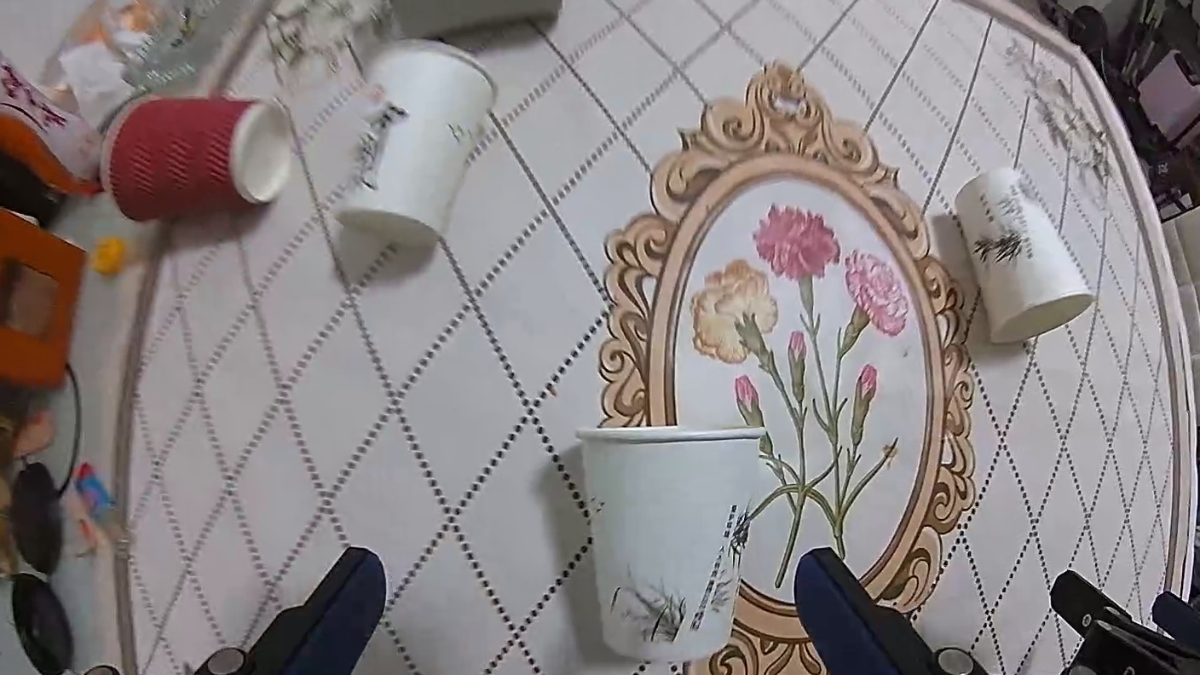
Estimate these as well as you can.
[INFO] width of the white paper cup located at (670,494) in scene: 0.055 metres
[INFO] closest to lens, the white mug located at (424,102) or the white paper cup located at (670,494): The white paper cup
